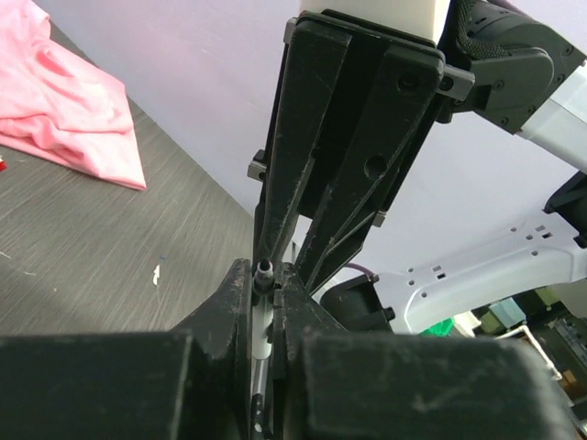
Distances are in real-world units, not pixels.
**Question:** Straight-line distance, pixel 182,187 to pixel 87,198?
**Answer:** Best guess: 17.7cm.

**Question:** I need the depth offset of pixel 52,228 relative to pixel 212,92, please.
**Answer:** Close to -28.1cm.

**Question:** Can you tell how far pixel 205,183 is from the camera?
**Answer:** 62.4cm, roughly.

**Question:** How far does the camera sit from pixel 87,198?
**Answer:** The depth is 39.1cm.

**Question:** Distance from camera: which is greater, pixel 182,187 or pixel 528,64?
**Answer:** Pixel 182,187 is further away.

